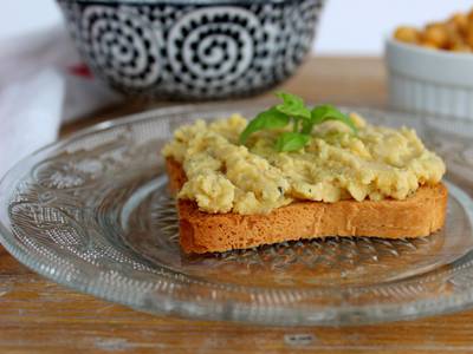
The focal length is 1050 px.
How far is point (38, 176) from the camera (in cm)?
38.1
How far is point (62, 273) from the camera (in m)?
0.307
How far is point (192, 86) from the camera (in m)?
0.483
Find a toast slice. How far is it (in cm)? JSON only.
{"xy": [305, 220], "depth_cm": 35.9}
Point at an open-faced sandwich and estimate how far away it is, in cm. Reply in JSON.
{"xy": [300, 178], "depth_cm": 35.6}
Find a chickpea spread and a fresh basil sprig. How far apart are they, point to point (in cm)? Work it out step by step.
Chickpea spread: pixel (302, 168), depth ≈ 36.1 cm
Fresh basil sprig: pixel (297, 119), depth ≈ 38.3 cm
Gap across the image ≈ 1.8 cm
Depth gap = 38.3 − 36.1 = 2.2 cm
Total distance = √(gap across the image² + depth gap²) = √(1.8² + 2.2²) = 2.8 cm
